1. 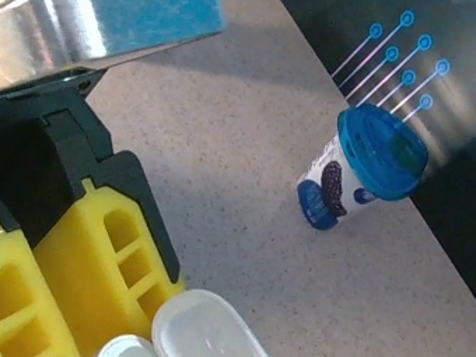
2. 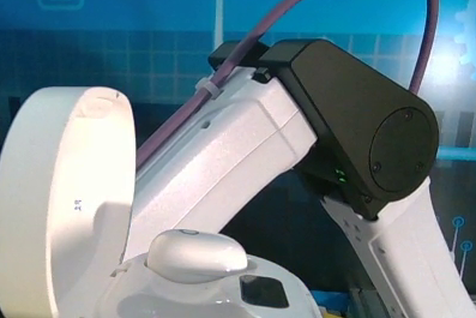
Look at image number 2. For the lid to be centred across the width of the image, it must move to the right.
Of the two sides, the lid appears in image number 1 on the right.
